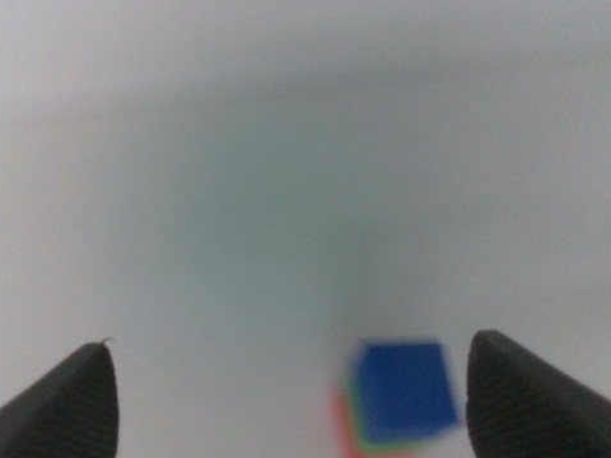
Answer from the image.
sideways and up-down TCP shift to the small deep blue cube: 7.1 cm right, then 13.9 cm down.
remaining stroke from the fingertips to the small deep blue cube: 17.6 cm.
